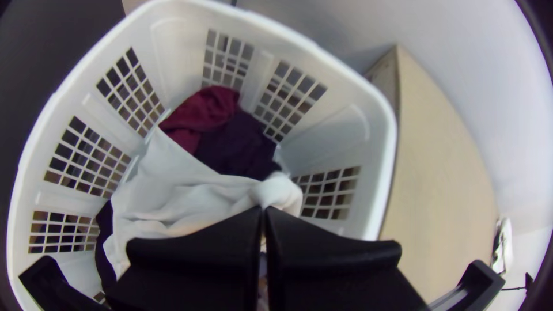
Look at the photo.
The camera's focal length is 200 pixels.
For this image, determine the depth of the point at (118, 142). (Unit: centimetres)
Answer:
Roughly 28.2 centimetres from the viewpoint.
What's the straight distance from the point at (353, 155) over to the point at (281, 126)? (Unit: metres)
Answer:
Around 0.156 metres, point to point.
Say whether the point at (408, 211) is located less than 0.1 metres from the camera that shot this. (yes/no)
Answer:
No.
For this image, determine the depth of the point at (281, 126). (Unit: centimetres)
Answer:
Approximately 37.6 centimetres.
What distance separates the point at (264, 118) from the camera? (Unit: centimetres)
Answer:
Somewhere near 38.2 centimetres.
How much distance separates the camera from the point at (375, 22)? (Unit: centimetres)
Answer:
Depth: 31.8 centimetres.
